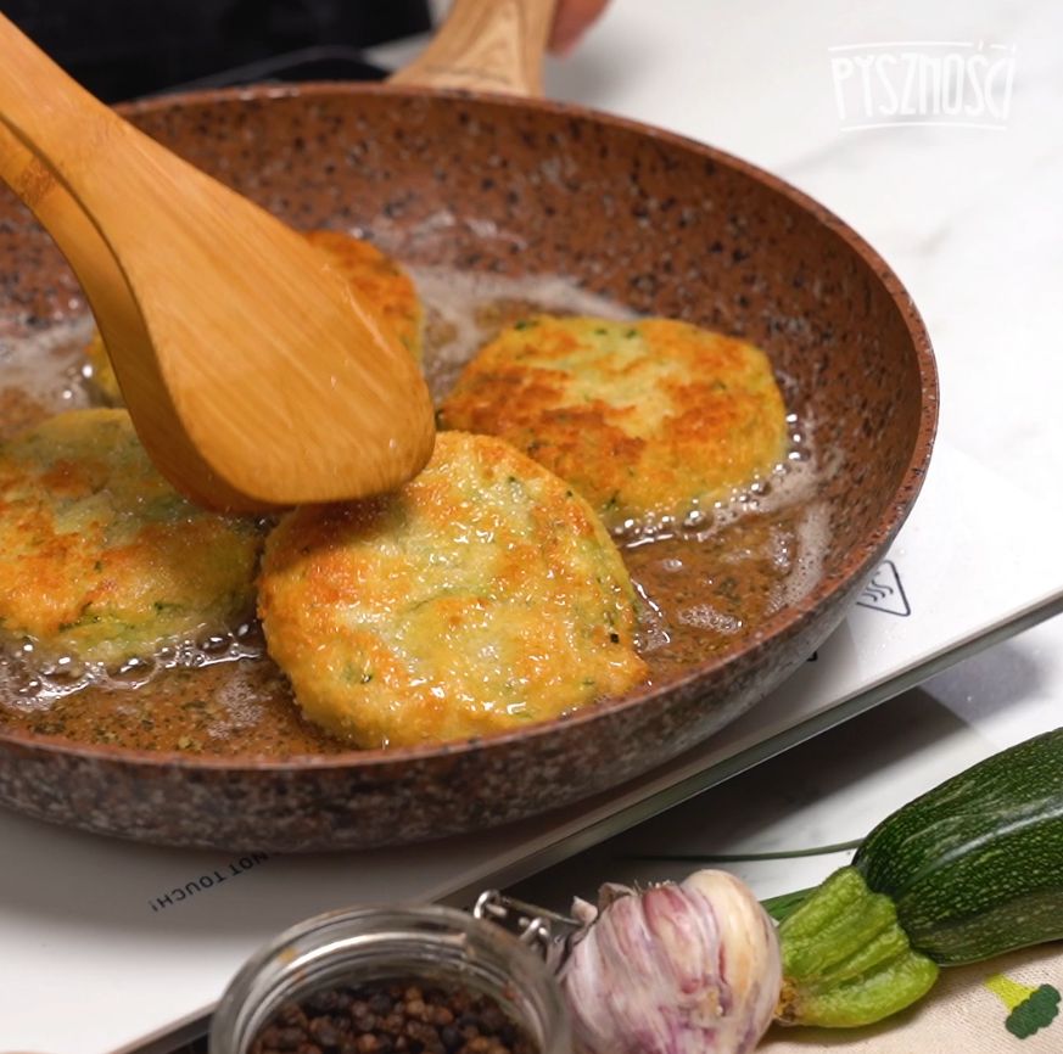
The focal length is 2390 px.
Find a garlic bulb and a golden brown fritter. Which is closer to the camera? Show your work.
Garlic bulb: pixel (673, 970), depth ~ 52.4 cm
Golden brown fritter: pixel (449, 604), depth ~ 57.8 cm
Depths: 52.4 < 57.8
Closer to the camera: garlic bulb
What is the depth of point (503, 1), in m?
0.827
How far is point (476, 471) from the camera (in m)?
0.614
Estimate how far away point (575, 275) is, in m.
0.765
